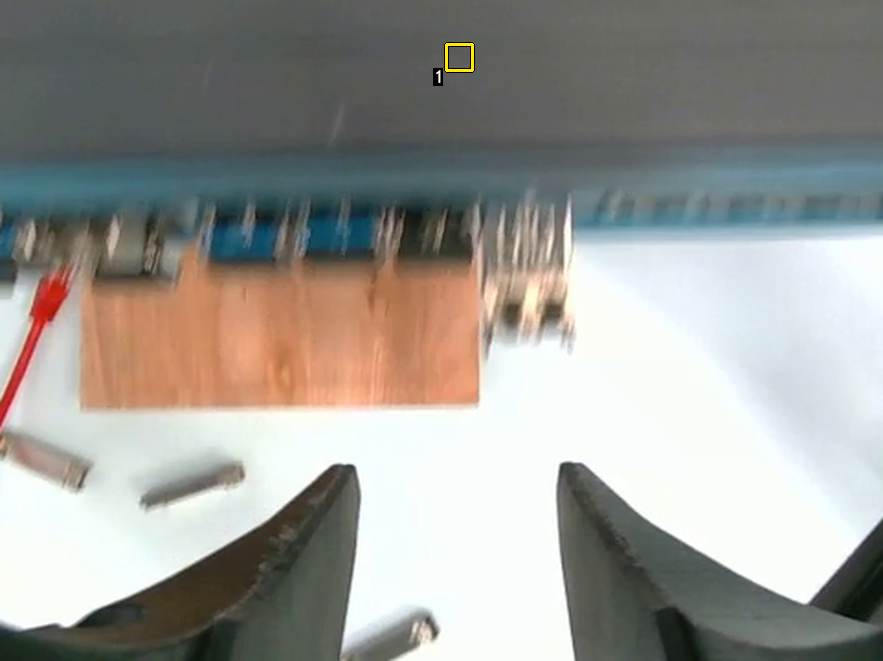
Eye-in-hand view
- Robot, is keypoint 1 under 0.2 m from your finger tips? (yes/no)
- yes
